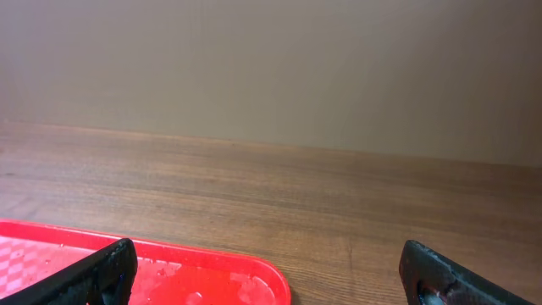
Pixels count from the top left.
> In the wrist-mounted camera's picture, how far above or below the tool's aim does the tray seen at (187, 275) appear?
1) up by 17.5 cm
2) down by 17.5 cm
2)
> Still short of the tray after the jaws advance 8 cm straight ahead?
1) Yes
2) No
1)
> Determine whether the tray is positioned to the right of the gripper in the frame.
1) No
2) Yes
1)
